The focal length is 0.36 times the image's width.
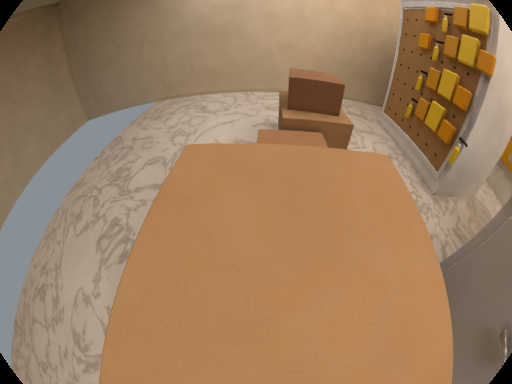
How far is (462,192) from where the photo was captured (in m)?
0.901

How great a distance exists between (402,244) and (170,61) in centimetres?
316.8

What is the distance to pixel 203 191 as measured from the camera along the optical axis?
0.324 metres

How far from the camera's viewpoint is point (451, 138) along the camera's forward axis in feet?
2.342

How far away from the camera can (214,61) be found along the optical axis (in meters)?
2.095

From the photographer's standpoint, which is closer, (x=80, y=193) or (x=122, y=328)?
(x=122, y=328)

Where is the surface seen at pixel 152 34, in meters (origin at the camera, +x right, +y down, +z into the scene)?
(-1.551, -2.360, 1.676)

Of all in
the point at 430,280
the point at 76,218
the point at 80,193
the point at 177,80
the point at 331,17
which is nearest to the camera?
the point at 430,280

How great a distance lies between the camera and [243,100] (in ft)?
7.105

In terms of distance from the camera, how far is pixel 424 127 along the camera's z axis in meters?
1.011

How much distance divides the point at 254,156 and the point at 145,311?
13.88 inches

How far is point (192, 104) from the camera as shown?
220.0 centimetres

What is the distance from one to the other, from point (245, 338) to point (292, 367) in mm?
67

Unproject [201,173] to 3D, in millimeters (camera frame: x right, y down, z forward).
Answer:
(-111, -38, 359)

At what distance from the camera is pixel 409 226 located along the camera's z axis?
25.1 cm

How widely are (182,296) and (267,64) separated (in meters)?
2.712

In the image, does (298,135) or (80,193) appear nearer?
(298,135)

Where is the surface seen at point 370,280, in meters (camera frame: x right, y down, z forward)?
(0.161, 0.125, 0.200)

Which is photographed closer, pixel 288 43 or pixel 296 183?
pixel 296 183

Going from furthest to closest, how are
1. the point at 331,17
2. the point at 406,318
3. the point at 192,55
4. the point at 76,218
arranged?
the point at 192,55 → the point at 331,17 → the point at 76,218 → the point at 406,318

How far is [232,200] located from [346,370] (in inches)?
12.19

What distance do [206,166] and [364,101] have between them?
9.778 ft

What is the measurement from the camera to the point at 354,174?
0.347 m
